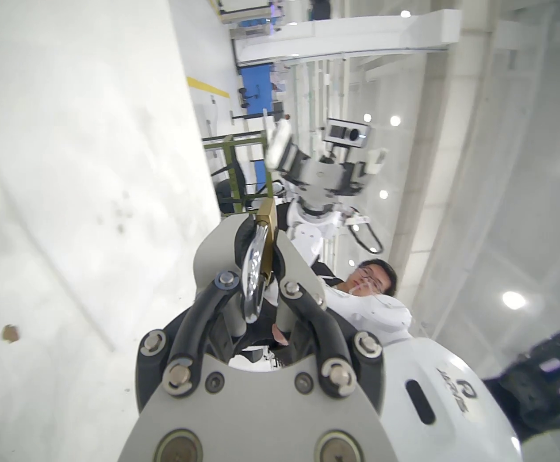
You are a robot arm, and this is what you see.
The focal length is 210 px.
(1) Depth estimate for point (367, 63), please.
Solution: Approx. 478 cm.
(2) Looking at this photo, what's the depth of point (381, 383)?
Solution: Approx. 6 cm.
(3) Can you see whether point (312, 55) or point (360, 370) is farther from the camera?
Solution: Point (312, 55).
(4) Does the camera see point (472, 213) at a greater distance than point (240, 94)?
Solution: No.
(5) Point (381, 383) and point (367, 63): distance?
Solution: Approx. 640 cm.
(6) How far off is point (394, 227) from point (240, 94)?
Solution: Approx. 466 cm.
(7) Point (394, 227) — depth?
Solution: Approx. 478 cm.
